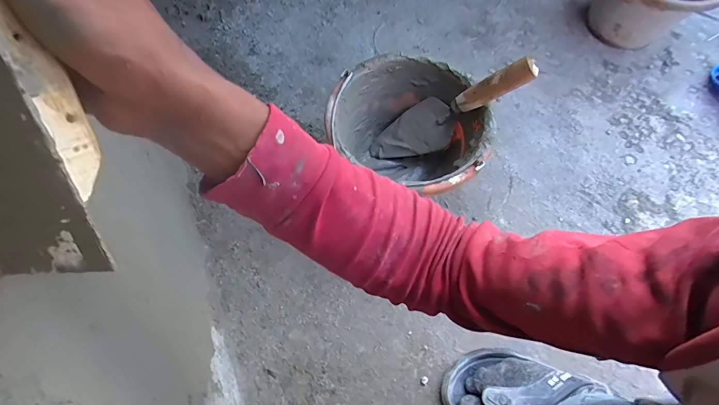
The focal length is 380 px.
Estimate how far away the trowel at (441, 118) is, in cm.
63.0
